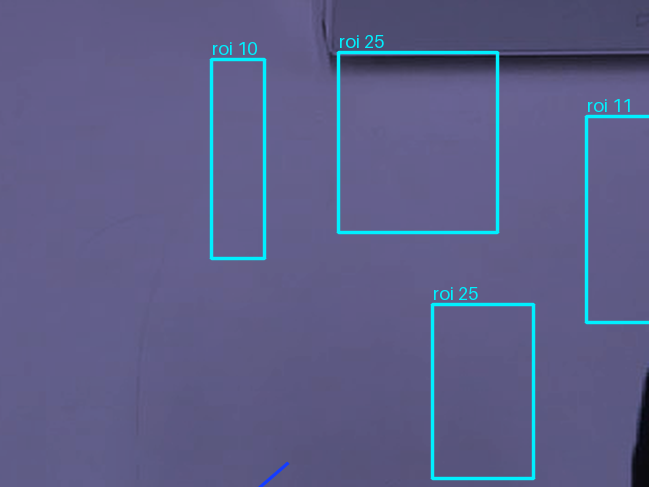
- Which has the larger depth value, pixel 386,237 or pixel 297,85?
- Pixel 297,85
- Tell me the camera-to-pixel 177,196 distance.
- 49.5 centimetres
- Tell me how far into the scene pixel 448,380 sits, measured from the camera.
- 42.7 centimetres
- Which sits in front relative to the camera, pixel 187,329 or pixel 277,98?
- Pixel 187,329
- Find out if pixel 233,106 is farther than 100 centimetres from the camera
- No
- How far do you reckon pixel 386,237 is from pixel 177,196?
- 11.6 centimetres
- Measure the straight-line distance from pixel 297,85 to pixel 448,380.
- 21.9 centimetres
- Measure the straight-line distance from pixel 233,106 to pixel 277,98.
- 2.7 centimetres
